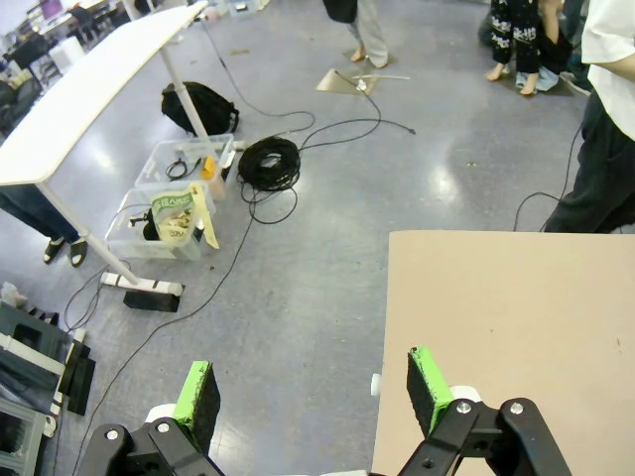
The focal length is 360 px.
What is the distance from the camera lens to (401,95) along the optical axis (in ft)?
6.847

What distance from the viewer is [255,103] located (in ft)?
7.618

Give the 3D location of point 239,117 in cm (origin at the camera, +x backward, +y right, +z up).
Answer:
(-226.0, -50.5, 82.7)

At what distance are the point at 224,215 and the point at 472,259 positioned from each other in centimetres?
150.6

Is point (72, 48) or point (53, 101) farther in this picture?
point (72, 48)

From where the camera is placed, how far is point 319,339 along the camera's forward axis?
1.354 metres

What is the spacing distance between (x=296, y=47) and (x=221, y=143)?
4.447ft

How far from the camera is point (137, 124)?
8.455ft

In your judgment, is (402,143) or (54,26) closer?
(402,143)

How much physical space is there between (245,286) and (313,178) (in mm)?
652

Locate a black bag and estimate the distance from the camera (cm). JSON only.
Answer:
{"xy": [199, 104], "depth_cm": 202.7}

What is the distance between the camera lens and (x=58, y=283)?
180.9 cm

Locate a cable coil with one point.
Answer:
[270, 160]

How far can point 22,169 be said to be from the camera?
0.989m

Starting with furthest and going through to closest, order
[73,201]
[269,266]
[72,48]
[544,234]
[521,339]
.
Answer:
1. [72,48]
2. [73,201]
3. [269,266]
4. [544,234]
5. [521,339]

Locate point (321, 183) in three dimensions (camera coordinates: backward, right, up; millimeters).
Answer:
(-1780, 30, 291)

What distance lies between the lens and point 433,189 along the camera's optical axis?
1624 millimetres

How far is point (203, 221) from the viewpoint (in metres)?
1.589

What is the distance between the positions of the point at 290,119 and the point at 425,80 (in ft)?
3.054
